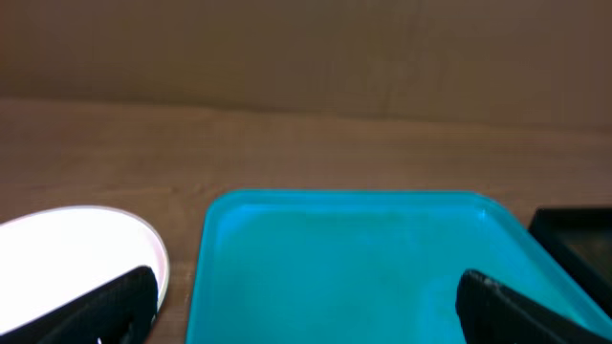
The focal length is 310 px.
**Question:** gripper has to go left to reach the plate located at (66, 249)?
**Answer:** yes

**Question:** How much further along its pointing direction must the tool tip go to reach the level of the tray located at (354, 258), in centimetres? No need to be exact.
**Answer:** about 20 centimetres

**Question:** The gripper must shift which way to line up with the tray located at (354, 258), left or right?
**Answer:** right

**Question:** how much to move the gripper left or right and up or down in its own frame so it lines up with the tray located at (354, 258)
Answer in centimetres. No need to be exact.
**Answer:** right by 5 centimetres, then down by 17 centimetres

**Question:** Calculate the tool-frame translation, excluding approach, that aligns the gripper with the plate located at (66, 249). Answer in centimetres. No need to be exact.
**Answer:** left by 24 centimetres, then down by 13 centimetres

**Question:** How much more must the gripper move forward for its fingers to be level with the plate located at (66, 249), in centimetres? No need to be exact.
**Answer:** about 17 centimetres

